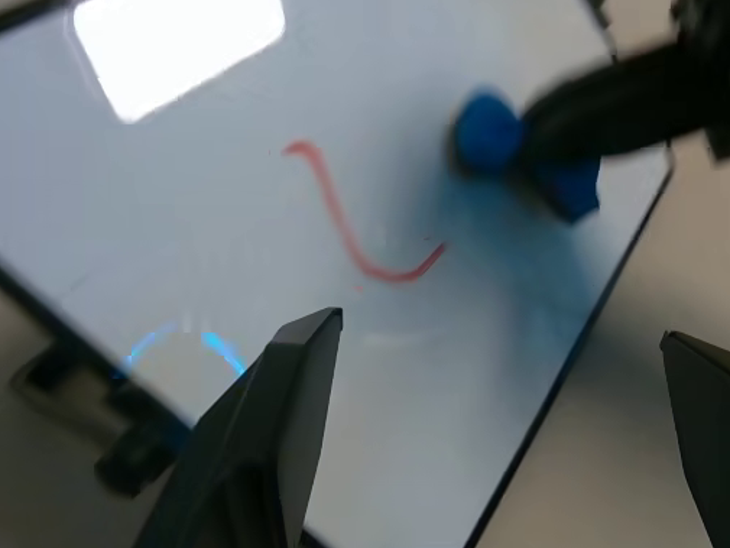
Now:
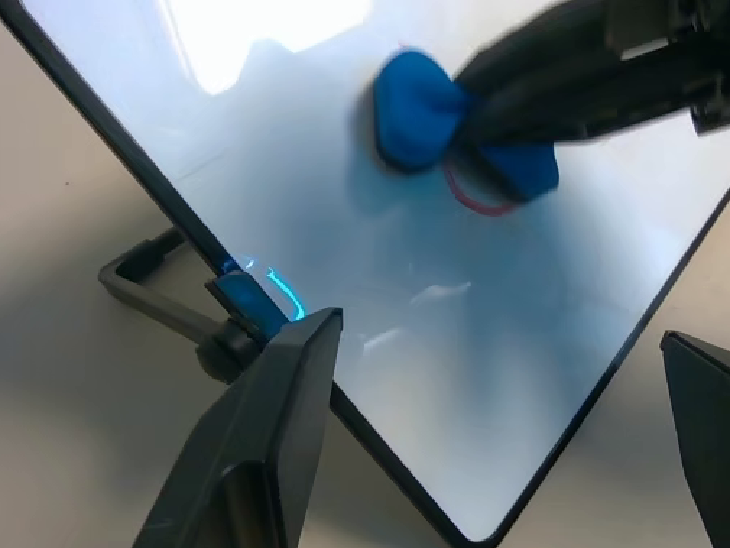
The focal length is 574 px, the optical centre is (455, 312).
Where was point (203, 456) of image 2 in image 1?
on the gripper
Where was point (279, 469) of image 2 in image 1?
on the gripper
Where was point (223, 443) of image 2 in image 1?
on the gripper
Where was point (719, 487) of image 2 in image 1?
on the gripper
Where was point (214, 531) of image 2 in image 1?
on the gripper
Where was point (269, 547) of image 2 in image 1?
on the gripper
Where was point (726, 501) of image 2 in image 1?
on the gripper
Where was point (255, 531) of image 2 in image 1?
on the gripper
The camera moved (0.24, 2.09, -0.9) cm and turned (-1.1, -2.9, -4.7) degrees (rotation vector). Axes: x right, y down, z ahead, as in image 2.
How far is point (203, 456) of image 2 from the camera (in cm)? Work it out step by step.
In image 1: it moves with the camera, so can't triangulate
Depth by eye ≈ 7.5 cm
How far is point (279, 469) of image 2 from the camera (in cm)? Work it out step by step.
In image 1: it moves with the camera, so can't triangulate
Depth by eye ≈ 7.8 cm
